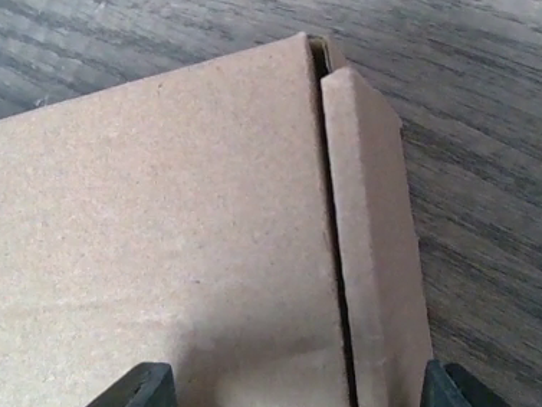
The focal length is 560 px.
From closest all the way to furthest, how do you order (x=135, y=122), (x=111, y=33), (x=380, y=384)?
(x=380, y=384) < (x=135, y=122) < (x=111, y=33)

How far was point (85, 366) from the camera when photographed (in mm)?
107

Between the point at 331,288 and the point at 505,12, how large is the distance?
8.3 cm

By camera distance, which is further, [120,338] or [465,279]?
[465,279]

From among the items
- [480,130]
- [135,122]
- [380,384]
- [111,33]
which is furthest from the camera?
[111,33]

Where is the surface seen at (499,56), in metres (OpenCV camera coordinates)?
(0.053, -0.034, 0.128)

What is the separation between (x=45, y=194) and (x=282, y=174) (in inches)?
2.07

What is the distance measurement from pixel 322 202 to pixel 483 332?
63 millimetres

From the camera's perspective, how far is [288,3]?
15.0 centimetres

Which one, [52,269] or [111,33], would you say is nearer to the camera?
[52,269]

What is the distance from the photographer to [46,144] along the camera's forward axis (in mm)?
116

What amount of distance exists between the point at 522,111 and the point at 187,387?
0.093 metres

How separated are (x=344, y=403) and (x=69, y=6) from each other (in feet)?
0.508

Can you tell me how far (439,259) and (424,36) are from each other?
2.13 inches

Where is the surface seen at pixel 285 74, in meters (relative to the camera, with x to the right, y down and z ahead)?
(0.003, -0.022, 0.094)

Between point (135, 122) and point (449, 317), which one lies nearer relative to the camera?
point (135, 122)

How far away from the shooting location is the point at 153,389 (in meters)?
0.082

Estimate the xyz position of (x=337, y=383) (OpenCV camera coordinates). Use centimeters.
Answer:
(1.0, 2.8, 8.6)

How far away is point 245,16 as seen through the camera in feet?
0.509

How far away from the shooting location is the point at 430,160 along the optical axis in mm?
134

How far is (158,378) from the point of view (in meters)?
0.086

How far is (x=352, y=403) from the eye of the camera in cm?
8.7

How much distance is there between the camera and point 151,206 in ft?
0.340
